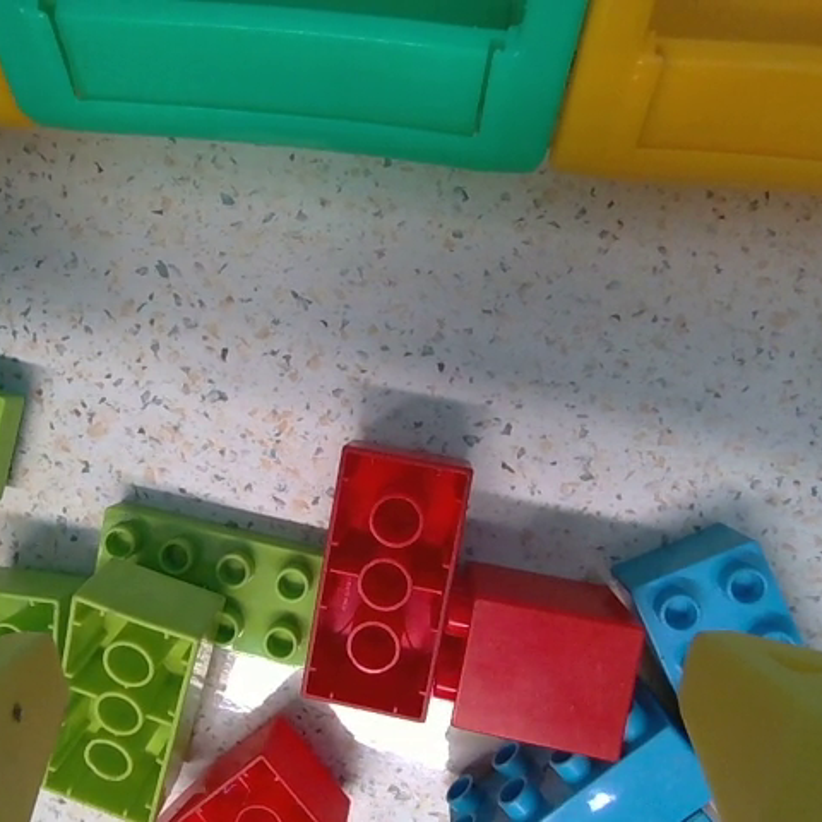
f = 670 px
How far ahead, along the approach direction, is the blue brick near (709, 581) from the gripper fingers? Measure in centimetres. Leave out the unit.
5.6
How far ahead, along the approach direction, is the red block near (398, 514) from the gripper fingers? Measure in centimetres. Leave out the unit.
6.8
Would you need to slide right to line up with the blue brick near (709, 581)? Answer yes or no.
Yes
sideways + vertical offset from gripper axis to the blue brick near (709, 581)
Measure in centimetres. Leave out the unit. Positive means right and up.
8.1, -3.2
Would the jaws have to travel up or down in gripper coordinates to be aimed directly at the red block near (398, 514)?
down
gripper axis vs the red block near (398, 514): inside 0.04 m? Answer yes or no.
Yes
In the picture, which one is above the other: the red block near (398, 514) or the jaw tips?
The red block near (398, 514)
